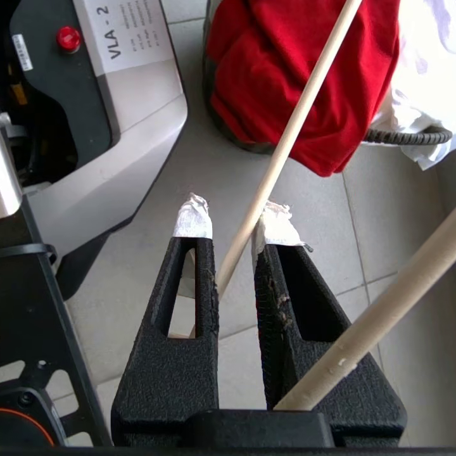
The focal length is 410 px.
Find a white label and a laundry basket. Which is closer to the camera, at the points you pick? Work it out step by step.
White label: at (19, 42), depth ≈ 46.9 cm
Laundry basket: at (376, 135), depth ≈ 41.6 cm
Comparison: 41.6 < 46.9
Answer: laundry basket
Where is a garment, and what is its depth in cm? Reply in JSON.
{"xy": [269, 33], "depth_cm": 41.4}
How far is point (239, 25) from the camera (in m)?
0.428
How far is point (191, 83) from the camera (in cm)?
75.1
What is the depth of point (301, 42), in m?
0.423
